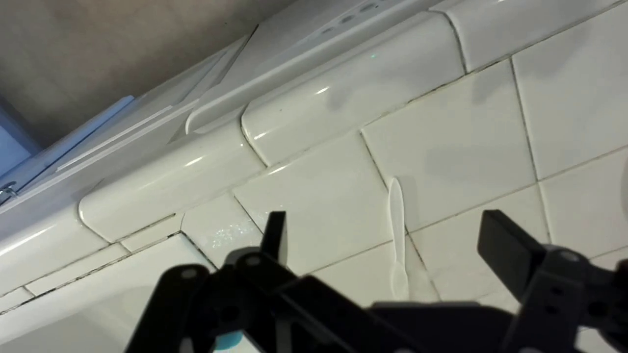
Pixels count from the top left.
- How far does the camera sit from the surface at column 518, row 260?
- 130 millimetres.
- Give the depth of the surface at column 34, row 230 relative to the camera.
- 301 millimetres.
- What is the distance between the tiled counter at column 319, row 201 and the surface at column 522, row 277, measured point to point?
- 181 millimetres.
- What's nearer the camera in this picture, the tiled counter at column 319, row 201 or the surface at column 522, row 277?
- The surface at column 522, row 277.
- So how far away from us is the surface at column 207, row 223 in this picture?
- 299 millimetres.
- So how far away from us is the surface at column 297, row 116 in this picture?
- 253 millimetres.
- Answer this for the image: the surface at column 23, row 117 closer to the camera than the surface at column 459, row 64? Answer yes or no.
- No.
